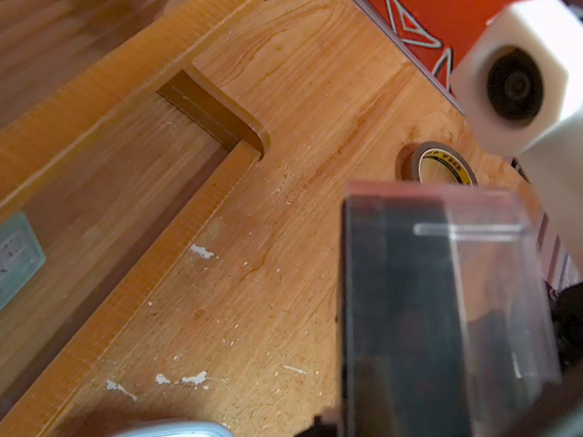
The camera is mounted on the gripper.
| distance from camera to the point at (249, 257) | 35.7 centimetres |
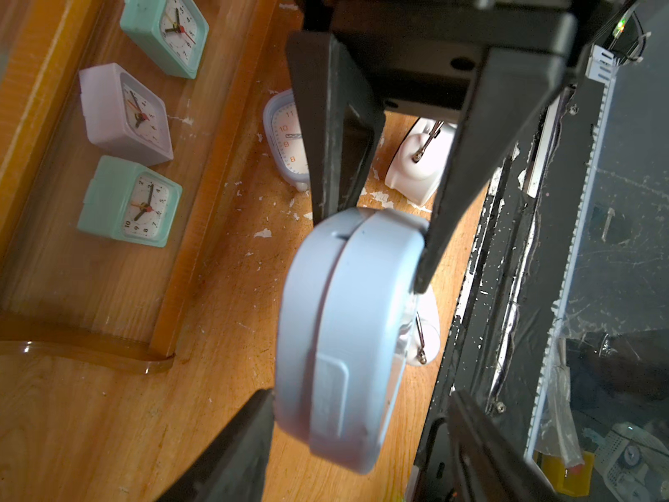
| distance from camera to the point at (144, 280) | 30.4 centimetres |
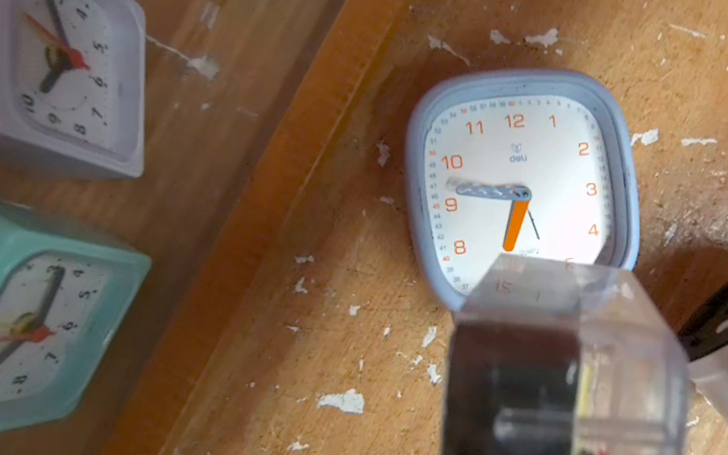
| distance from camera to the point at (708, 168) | 22.7 centimetres |
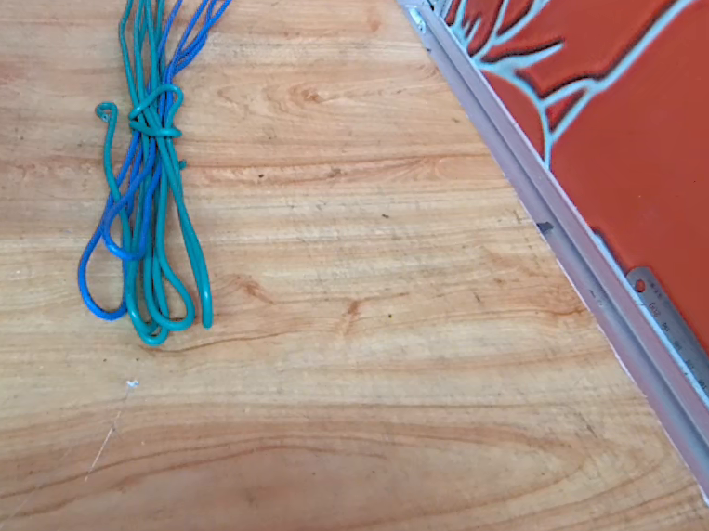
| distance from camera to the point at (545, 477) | 23.6 centimetres |
